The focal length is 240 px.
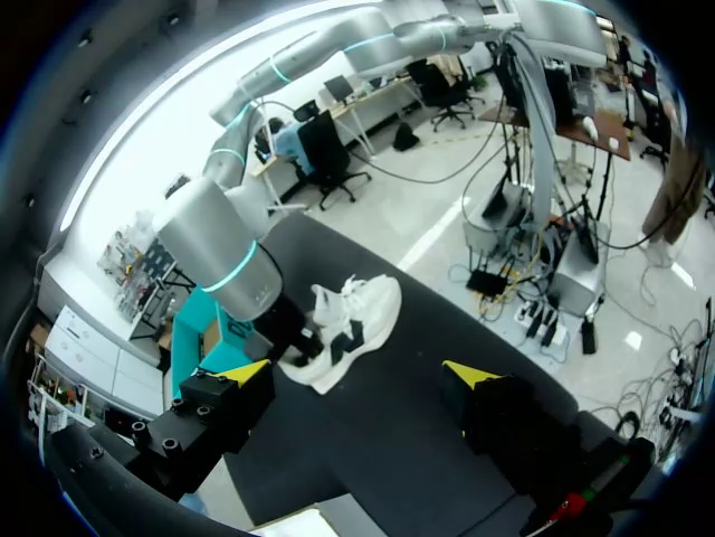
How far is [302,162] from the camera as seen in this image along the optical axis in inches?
83.21

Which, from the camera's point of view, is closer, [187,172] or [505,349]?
[505,349]

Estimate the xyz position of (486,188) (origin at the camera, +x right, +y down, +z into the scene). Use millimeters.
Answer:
(1034, -692, 1613)

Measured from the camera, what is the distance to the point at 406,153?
2.549 m

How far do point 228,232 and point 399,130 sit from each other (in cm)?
288.6

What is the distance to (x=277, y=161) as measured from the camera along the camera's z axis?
114.44 inches

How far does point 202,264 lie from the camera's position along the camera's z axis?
0.733 ft

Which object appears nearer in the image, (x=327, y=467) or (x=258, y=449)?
(x=327, y=467)

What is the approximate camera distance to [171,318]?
8.245 ft

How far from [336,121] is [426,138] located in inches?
46.93

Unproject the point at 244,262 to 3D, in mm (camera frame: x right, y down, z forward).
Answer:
(-134, -14, 255)

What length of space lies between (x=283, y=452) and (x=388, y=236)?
63.96 inches

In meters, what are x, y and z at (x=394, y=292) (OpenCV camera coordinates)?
(0.071, 0.035, 0.454)

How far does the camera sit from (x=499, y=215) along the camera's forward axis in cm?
99.8

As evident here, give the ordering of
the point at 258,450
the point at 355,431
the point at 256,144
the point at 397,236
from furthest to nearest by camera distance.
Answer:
the point at 256,144 > the point at 397,236 > the point at 258,450 > the point at 355,431

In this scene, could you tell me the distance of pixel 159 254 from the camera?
2097mm

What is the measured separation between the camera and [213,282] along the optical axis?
241 mm

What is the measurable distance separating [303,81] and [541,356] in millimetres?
3841

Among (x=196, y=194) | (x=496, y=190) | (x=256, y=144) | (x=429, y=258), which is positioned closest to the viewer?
(x=196, y=194)

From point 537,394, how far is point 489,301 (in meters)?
0.832

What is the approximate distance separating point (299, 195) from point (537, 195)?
3.054 meters

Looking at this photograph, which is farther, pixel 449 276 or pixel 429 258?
pixel 429 258

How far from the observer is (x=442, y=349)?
392 mm
